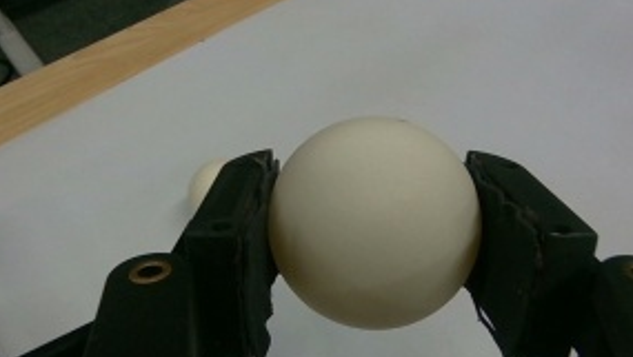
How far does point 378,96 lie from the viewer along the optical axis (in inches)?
13.68

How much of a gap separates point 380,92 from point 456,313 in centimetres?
17.1

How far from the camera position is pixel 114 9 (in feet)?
5.16

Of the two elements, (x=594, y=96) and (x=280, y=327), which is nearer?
(x=280, y=327)

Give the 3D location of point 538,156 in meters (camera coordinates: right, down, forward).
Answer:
(0.143, -0.014, 0.306)

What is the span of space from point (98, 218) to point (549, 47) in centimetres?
35.0

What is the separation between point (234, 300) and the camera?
0.07m

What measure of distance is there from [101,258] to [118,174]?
63 millimetres

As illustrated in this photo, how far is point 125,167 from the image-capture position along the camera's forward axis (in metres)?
0.32

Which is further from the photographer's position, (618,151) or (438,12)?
(438,12)

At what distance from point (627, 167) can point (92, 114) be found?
0.36 m

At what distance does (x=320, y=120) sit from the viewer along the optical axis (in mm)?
335

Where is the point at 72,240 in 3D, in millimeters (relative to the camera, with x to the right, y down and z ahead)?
(-142, 36, 282)

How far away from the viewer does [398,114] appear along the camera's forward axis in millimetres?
336

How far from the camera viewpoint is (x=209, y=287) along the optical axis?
75mm

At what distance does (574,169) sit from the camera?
0.30 meters

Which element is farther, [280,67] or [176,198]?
[280,67]
